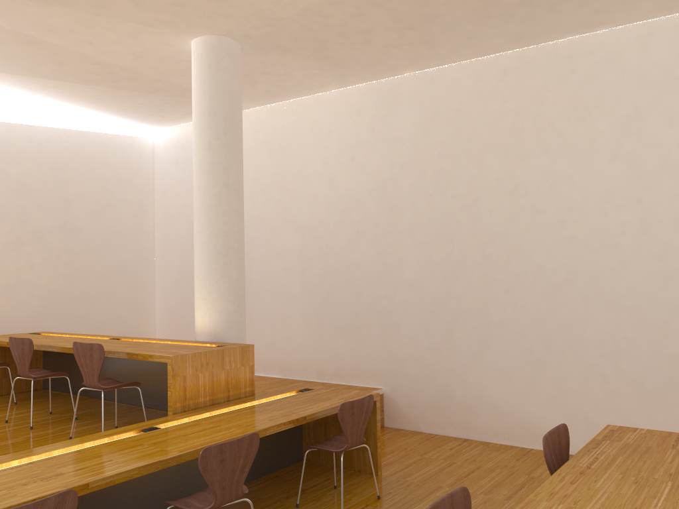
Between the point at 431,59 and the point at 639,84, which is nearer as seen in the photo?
the point at 639,84

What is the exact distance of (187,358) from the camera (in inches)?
156

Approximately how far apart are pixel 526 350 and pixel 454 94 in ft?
7.90

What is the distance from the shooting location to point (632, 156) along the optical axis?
455 cm

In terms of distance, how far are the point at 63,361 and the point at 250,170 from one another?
293cm

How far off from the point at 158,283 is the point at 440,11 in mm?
5325

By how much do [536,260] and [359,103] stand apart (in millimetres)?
2455

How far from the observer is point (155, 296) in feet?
26.5

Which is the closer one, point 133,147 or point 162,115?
point 162,115

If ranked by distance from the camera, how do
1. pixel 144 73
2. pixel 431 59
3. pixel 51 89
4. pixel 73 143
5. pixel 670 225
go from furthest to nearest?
pixel 73 143 → pixel 51 89 → pixel 144 73 → pixel 431 59 → pixel 670 225

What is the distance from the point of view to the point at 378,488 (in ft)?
13.4

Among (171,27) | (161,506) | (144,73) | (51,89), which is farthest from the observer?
(51,89)

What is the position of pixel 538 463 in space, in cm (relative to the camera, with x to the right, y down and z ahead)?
(154, 162, 455)

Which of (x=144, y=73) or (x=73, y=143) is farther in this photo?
(x=73, y=143)

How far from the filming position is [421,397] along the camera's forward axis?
5.60 m

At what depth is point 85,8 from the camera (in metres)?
4.49

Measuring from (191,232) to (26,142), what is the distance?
215cm

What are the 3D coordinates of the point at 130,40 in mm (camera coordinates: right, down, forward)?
(-1801, -1846, 5077)

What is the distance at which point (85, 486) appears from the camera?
2.53 m

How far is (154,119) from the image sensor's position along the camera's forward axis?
299 inches

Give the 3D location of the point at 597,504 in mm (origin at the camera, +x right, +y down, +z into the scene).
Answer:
(945, 916, 2157)

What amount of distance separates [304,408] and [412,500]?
920 mm

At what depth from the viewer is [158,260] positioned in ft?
26.4
